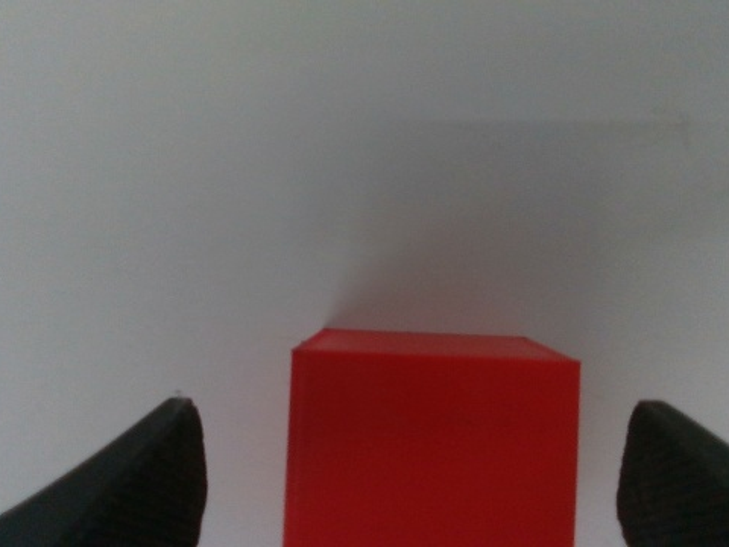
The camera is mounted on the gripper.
camera range to the spot at (199,257) = 167 mm
the spot at (271,43) distance from lens = 163 mm
estimated depth of the spot at (100,348) = 169 mm
lens-to-spot at (550,125) distance = 162 mm
the spot at (181,219) depth (from camera) = 167 mm
